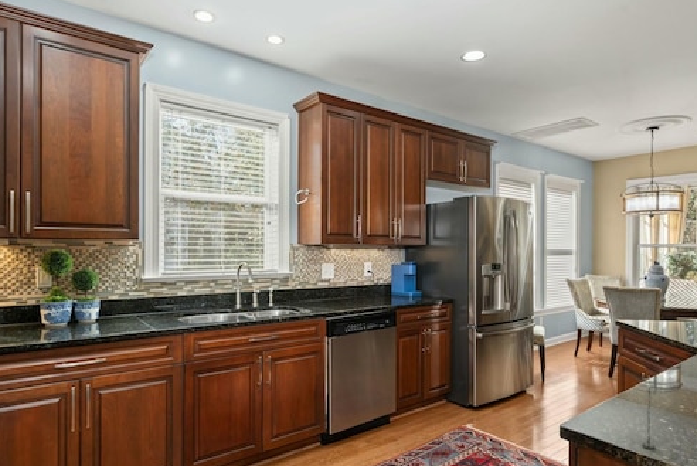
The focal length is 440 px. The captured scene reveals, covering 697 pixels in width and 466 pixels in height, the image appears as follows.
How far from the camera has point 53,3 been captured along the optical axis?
259 centimetres

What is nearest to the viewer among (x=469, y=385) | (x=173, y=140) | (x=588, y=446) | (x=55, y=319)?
(x=588, y=446)

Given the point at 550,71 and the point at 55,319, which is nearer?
the point at 55,319

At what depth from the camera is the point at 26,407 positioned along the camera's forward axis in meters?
1.89

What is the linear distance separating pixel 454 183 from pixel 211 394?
2814 mm

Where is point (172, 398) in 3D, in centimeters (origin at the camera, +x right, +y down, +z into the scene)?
(-92, 87, 226)

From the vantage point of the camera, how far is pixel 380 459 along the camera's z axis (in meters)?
2.69

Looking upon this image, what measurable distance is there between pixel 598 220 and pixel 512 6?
16.6 feet

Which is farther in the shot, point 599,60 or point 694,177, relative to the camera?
point 694,177

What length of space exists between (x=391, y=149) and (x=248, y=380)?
2.11 m

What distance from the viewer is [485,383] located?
358cm

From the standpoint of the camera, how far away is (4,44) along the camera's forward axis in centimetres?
212

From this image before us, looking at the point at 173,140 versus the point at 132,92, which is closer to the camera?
the point at 132,92

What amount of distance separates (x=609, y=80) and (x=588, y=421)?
11.3ft

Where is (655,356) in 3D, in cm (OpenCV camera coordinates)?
(151, 61, 211)

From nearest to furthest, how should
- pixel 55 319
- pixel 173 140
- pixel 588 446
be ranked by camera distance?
pixel 588 446 < pixel 55 319 < pixel 173 140

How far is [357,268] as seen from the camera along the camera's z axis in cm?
387

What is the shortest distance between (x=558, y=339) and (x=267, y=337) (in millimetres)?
4874

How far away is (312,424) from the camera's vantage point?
2786 millimetres

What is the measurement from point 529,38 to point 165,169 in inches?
101

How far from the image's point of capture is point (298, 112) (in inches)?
138

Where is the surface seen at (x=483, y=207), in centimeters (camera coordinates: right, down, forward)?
(111, -20, 357)

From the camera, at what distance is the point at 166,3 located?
2.60m
